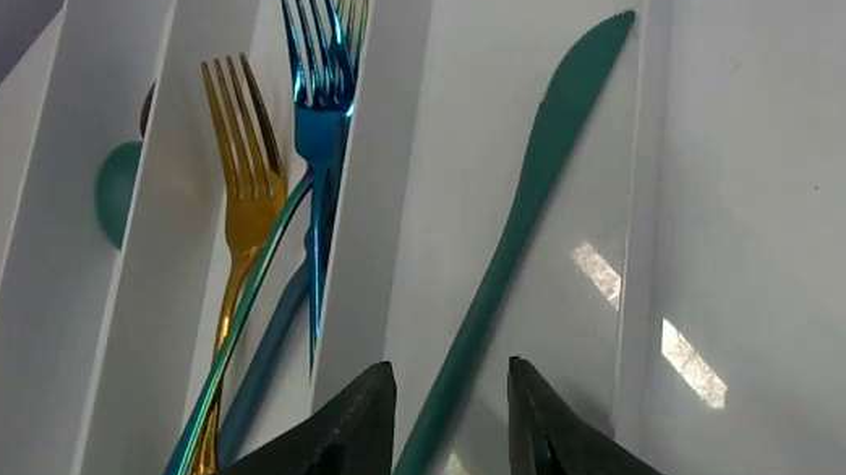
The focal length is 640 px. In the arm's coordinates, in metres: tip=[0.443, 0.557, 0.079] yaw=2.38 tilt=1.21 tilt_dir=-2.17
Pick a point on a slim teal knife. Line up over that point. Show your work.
Slim teal knife: pixel (584, 70)
Going straight down, the gripper lands at: (502, 391)
Gap right in the picture ≈ 0.032 m
Gap up in the picture ≈ 0.088 m
Picture right, in the arm's axes = (cos(yaw), sin(yaw)) = (cos(2.38), sin(2.38)) = (-0.724, 0.690)
Picture up, in the arm's axes = (-sin(yaw), cos(yaw)) = (-0.690, -0.724)
Move = gap right × picture right + gap up × picture up = 0.032 × (-0.724, 0.690) + 0.088 × (-0.690, -0.724) = (-0.084, -0.042) m
Goal = tip + move = (0.443, 0.557) + (-0.084, -0.042) = (0.359, 0.515) m
Distance to move = √((-0.084)² + (-0.042)²) = 0.094 m
Lined up already (within 0.02 m)? 0.094 ≥ 0.02, so no
